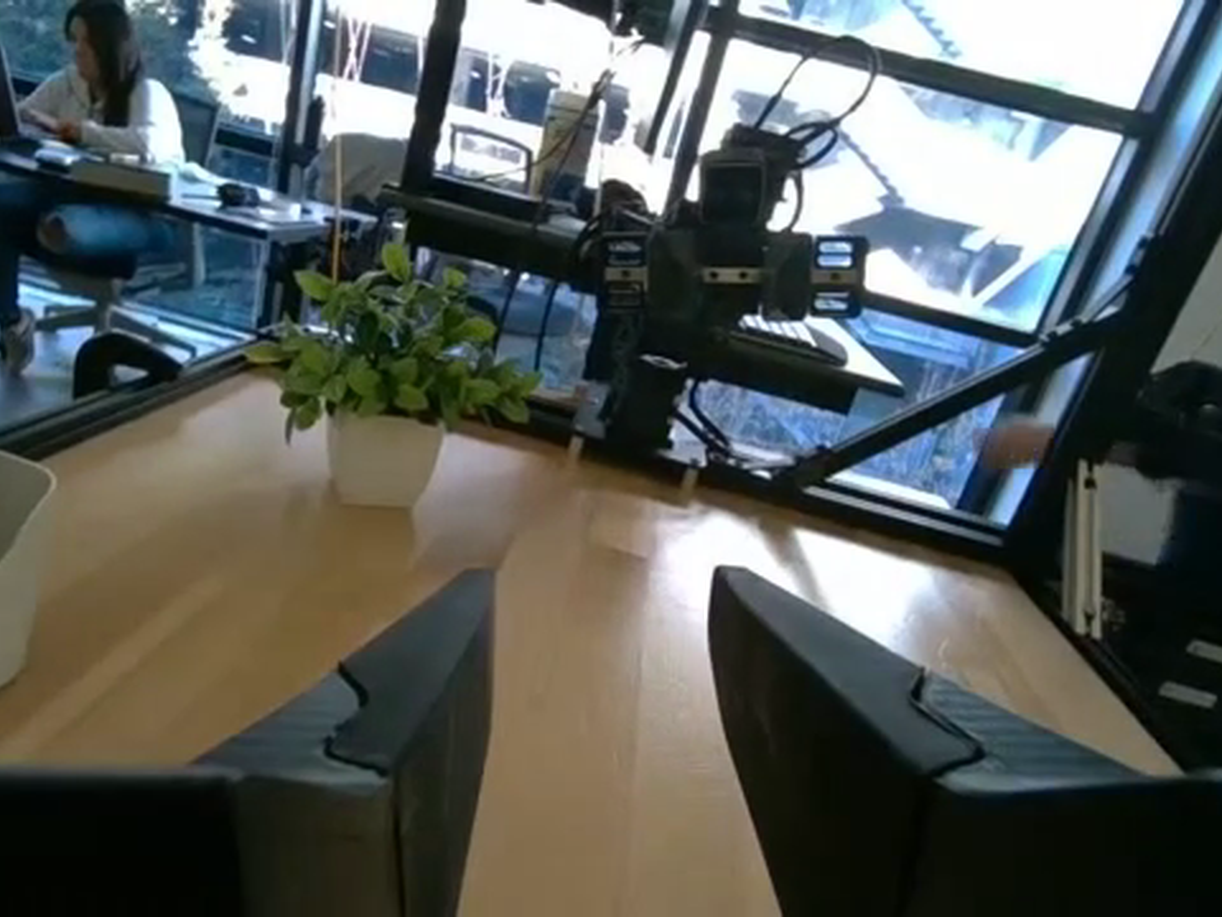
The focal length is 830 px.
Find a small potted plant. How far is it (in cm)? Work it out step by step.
Location: (398, 370)
Edges: (313, 272), (439, 442)
Size in the image = √((439 - 313)² + (442 - 272)²) = 212 px
Real size ≈ 13.1 cm
Depth = focal length × real size / size in the image = 830 × 13.1 / 212 = 51.3 cm
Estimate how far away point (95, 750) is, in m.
0.305
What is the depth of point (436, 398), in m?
0.515
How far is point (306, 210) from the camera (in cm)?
243.2
